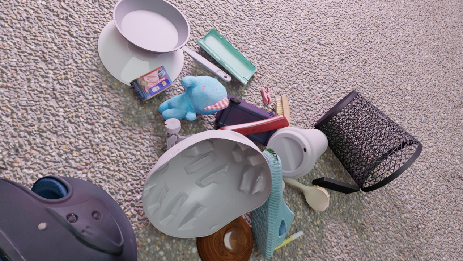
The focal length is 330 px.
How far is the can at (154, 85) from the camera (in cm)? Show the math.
Edges: (134, 92), (168, 74)
Actual size across the view ≈ 9.7 cm
Size in the image = √((168 - 134)² + (92 - 74)²) = 38 px
Distance from the camera = focal length · actual size / size in the image = 330 · 9.7 / 38 = 84.2 cm
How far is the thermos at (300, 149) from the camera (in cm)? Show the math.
Edges: (266, 147), (327, 147)
Actual size across the view ≈ 16.8 cm
Size in the image = 327 - 266 = 61 px
Distance from the camera = focal length · actual size / size in the image = 330 · 16.8 / 61 = 90.9 cm
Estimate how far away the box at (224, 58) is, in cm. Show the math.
Edges: (205, 35), (251, 77)
Actual size across the view ≈ 18.4 cm
Size in the image = √((251 - 205)² + (77 - 35)²) = 62 px
Distance from the camera = focal length · actual size / size in the image = 330 · 18.4 / 62 = 97.9 cm
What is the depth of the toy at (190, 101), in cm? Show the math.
Edges: (159, 105), (228, 105)
Actual size across the view ≈ 17.6 cm
Size in the image = 228 - 159 = 69 px
Distance from the camera = focal length · actual size / size in the image = 330 · 17.6 / 69 = 84.2 cm
